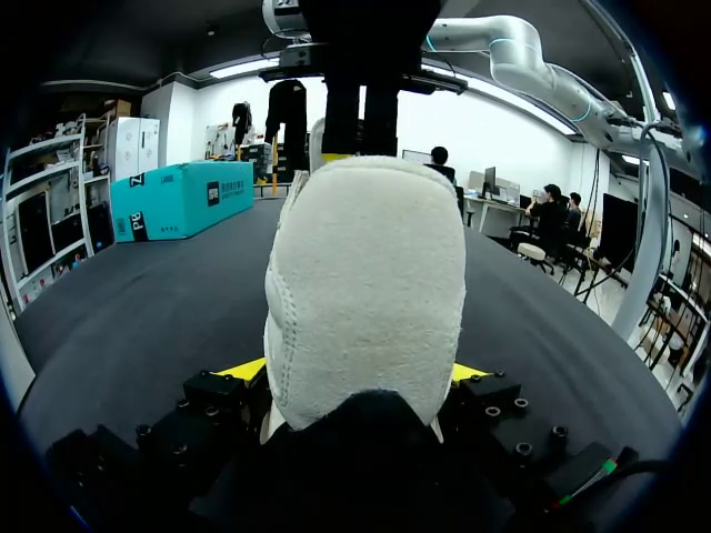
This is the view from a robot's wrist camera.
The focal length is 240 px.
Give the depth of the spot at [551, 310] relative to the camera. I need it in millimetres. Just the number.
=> 212
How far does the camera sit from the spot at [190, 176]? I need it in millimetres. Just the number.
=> 363
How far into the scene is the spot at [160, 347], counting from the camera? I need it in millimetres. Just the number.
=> 133
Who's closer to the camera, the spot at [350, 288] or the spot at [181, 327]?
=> spot at [350, 288]
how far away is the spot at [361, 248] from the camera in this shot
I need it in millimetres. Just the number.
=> 61
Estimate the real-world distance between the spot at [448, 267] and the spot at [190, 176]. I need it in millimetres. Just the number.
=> 505
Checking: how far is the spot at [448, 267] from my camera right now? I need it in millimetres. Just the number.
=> 63
